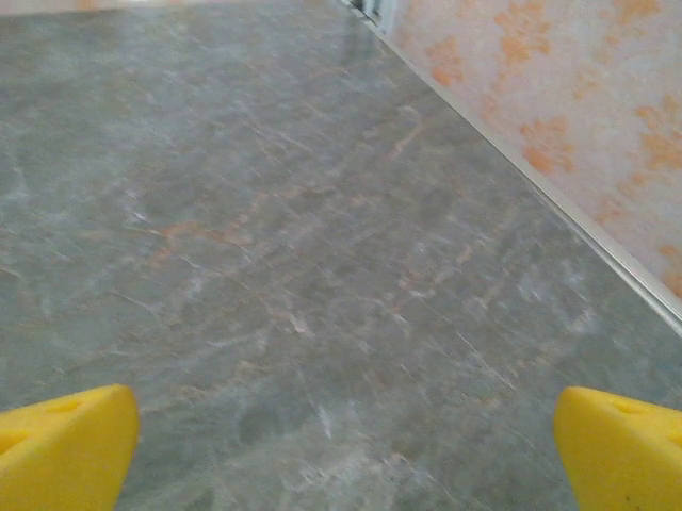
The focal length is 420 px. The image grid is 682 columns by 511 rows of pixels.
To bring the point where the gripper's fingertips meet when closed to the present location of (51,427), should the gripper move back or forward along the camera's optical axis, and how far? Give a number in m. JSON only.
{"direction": "back", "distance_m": 0.023}

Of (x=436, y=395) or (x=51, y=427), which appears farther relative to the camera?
(x=436, y=395)

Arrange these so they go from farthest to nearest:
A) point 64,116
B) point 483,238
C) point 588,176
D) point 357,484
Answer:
point 588,176 → point 64,116 → point 483,238 → point 357,484

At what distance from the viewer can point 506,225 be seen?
9.22 inches

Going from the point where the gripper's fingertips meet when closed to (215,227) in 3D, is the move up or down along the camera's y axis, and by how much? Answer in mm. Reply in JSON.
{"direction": "up", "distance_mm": 48}

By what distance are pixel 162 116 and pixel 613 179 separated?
30.8 centimetres

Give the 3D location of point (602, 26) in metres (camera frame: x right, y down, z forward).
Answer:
(0.168, -0.147, 0.269)

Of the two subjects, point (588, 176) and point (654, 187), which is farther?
point (588, 176)

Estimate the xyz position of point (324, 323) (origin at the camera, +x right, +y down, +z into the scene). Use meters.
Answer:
(-0.009, 0.031, 0.183)

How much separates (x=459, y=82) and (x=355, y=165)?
208 millimetres

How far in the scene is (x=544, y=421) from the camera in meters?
0.166

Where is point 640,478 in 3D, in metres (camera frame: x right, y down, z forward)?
(0.049, 0.038, 0.069)

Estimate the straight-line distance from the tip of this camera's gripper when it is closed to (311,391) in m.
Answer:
0.074

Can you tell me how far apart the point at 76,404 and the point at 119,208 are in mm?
154

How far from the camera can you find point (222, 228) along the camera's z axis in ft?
0.688

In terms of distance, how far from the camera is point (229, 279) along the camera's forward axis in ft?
0.627

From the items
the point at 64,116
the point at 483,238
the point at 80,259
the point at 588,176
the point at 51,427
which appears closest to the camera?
the point at 51,427

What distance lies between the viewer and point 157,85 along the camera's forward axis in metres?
0.281

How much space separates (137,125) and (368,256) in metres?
0.165

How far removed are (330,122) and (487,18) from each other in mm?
183

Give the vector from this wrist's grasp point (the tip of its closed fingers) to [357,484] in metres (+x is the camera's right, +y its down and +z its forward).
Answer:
(0.004, 0.046, 0.051)

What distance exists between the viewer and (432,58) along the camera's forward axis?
417mm

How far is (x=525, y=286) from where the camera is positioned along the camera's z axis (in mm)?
208

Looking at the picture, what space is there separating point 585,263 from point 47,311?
25.9 cm

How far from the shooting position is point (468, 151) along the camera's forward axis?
273 millimetres

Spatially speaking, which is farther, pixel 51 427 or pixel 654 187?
pixel 654 187

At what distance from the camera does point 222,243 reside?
8.03 inches
